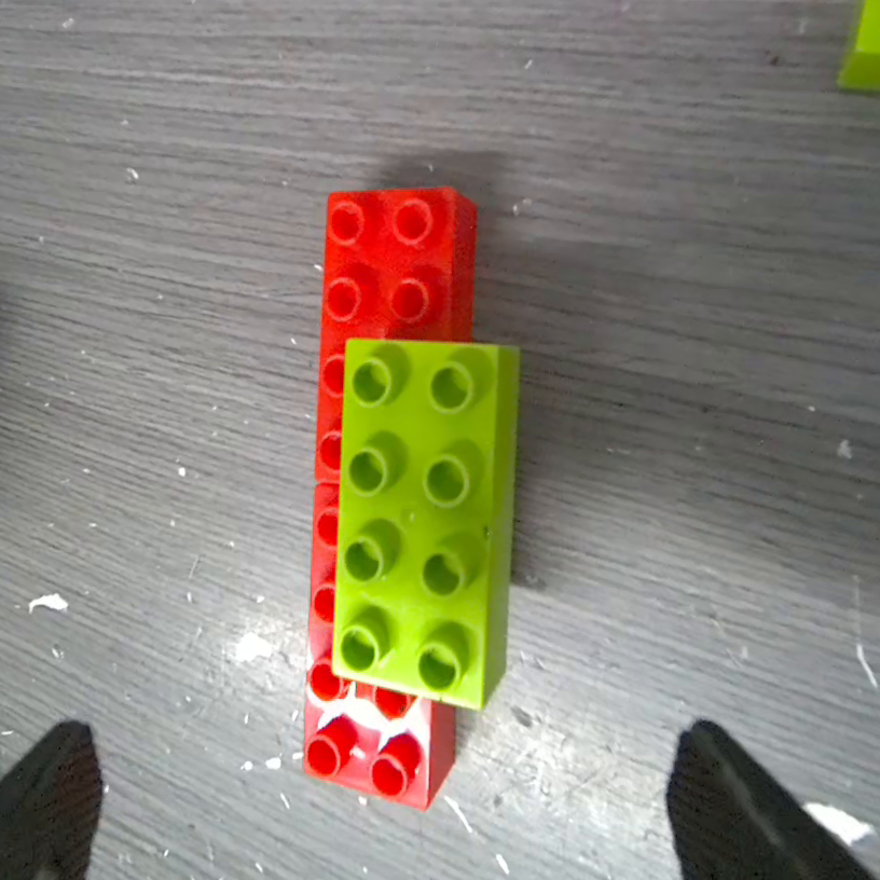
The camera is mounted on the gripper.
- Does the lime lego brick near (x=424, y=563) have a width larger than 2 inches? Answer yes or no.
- No
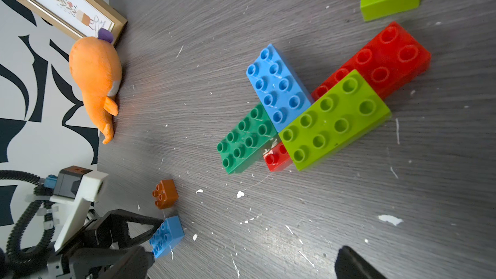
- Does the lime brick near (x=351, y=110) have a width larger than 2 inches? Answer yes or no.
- No
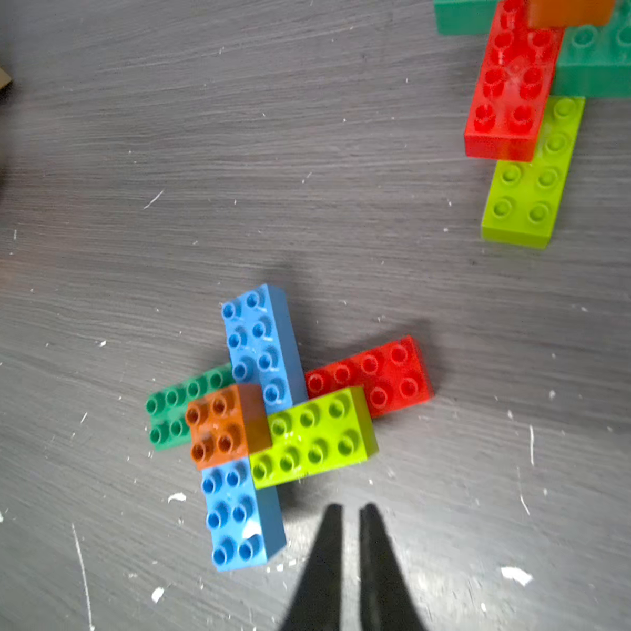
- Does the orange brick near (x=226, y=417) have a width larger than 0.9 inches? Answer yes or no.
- Yes
